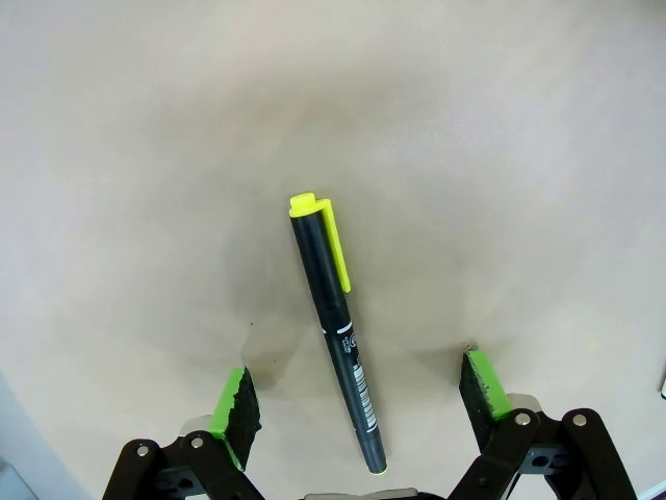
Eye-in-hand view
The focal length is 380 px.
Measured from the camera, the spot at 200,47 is 4.3 in away.
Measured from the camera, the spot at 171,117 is 4.7 in away.
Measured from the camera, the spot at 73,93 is 4.6 in away.
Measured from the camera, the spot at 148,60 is 4.4 in away.
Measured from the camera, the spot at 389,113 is 4.5 in away.
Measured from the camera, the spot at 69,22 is 4.2 in away.
